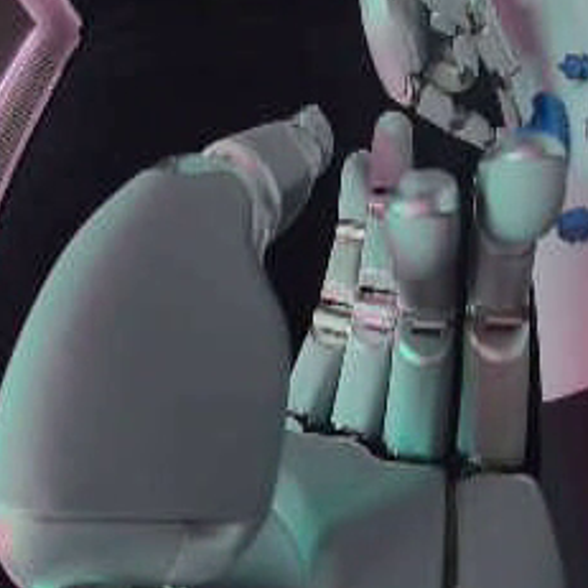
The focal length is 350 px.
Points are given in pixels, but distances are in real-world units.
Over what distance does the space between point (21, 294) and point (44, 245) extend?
0.17m

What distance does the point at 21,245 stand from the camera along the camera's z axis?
3.288ft

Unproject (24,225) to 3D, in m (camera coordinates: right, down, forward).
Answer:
(-1.006, -0.174, 1.026)

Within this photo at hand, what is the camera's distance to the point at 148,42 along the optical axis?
0.99 metres

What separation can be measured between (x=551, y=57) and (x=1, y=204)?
1.77 m

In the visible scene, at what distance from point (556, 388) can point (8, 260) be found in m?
1.51

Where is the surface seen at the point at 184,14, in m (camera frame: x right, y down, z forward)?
(-0.360, -0.744, 0.948)

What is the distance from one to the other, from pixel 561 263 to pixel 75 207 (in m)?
1.14

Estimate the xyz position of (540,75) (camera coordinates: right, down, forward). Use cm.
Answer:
(22.1, -14.2, 23.2)

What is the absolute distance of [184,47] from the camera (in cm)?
89.3

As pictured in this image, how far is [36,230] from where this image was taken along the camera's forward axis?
0.98 m

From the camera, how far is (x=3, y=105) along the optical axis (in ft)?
3.42

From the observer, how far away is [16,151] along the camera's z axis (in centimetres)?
114.4

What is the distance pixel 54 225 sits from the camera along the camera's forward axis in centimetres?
94.1

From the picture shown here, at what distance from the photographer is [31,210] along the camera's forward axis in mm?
1028

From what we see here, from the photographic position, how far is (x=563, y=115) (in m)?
0.20
